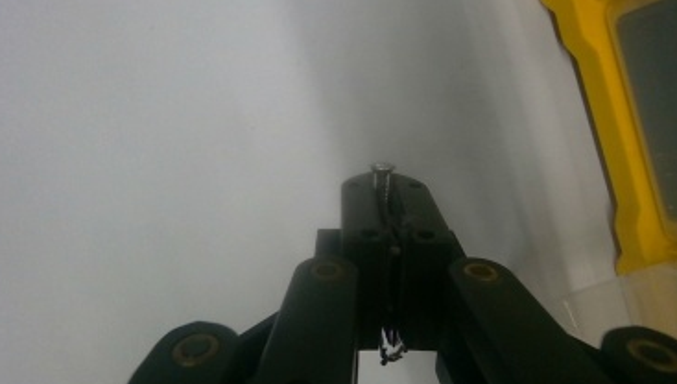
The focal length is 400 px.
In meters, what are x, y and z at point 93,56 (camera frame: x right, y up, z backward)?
(-0.115, 0.064, -0.187)

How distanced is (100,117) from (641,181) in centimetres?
25.5

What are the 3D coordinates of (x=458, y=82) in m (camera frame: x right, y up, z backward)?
(0.060, 0.055, -0.200)

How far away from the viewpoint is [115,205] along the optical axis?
0.630 ft

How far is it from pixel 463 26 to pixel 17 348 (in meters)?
0.267

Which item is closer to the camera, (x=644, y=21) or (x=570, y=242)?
(x=644, y=21)

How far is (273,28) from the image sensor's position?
19.2cm

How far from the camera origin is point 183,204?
19.4 cm

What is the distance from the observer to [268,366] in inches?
2.07

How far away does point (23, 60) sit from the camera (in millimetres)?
184

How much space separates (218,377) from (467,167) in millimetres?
175

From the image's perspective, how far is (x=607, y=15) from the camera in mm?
176

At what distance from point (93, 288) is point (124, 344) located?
0.031 m

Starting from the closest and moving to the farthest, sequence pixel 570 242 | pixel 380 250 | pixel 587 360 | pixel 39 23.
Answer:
pixel 587 360
pixel 380 250
pixel 39 23
pixel 570 242

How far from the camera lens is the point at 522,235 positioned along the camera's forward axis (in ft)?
0.680

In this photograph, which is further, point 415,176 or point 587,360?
point 415,176

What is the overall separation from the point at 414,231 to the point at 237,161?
5.26 inches

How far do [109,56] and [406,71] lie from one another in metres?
0.142

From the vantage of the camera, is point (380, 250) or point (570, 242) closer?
point (380, 250)

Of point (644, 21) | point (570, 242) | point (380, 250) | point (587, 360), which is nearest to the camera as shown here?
point (587, 360)

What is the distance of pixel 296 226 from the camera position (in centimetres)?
19.9

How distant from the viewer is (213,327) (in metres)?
0.062

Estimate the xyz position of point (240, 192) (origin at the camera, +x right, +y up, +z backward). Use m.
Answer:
(-0.048, 0.000, -0.196)
